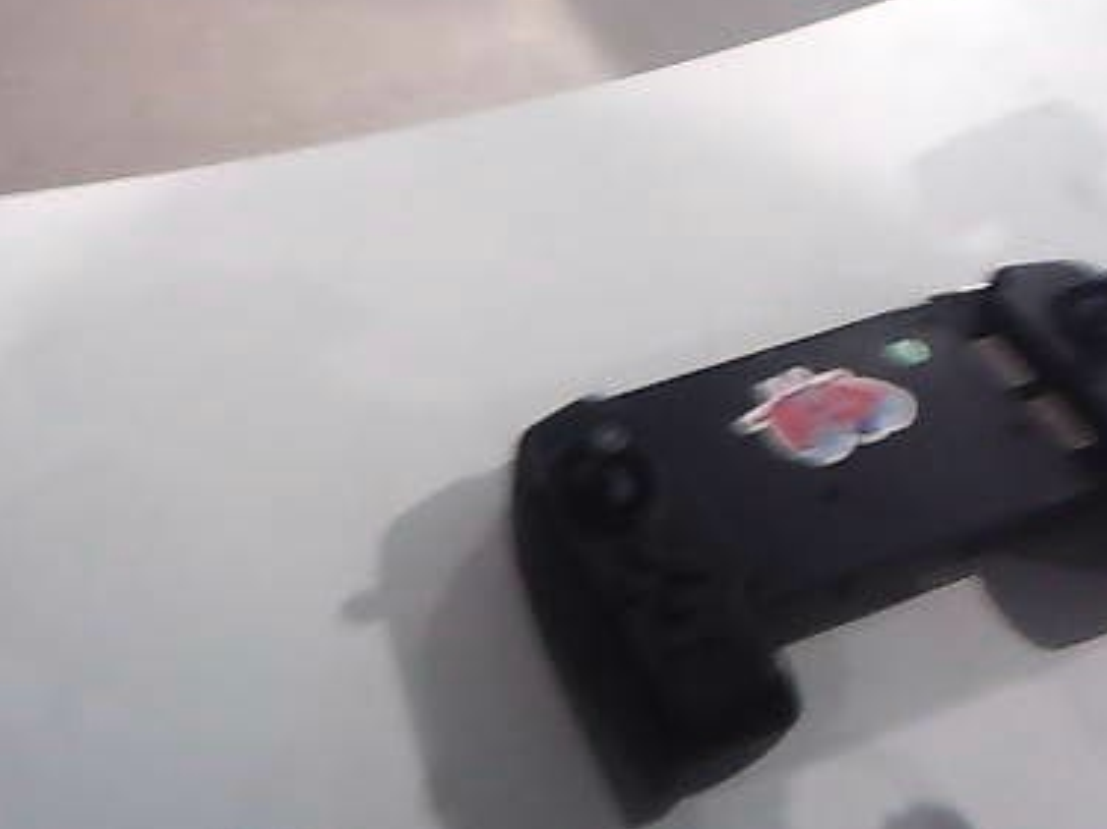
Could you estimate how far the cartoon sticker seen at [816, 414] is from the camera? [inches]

The depth is 15.5in.

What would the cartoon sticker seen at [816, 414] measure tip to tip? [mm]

47mm.

